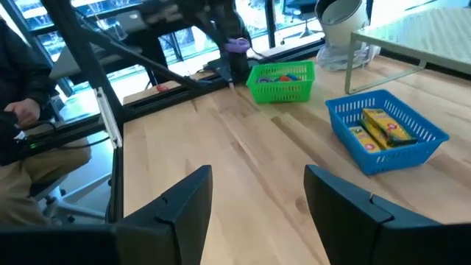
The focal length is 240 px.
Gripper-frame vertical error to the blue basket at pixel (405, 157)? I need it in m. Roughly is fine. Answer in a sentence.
The gripper should go 0.09 metres down.
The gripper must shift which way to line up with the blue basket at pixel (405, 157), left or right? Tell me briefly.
Should be right.
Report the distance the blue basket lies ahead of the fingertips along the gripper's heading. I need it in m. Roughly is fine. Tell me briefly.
Approximately 0.20 metres.
